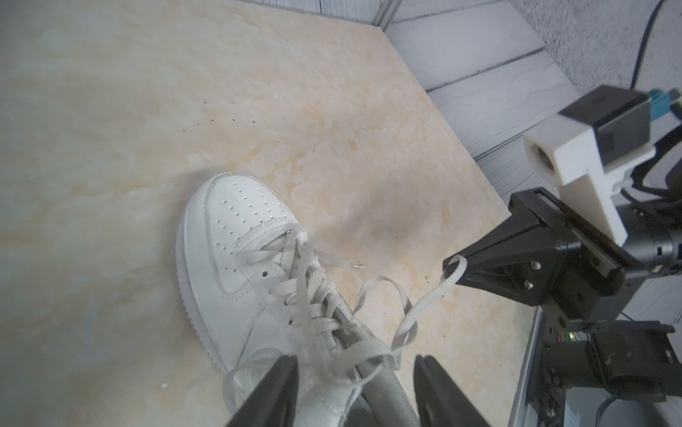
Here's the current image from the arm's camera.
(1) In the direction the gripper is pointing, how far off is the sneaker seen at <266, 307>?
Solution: 5.8 centimeters
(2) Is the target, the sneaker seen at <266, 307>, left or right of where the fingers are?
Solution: Left
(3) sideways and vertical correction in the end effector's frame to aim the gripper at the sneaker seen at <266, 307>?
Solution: Left: 5.6 centimeters, then down: 3.1 centimeters
